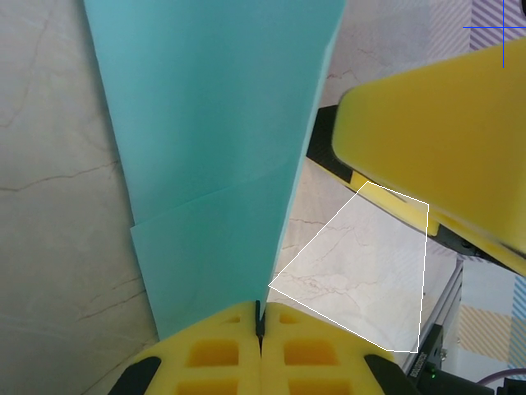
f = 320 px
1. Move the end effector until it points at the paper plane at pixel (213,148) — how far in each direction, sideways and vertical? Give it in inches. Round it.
It needs 0 inches to the left and 2 inches up.
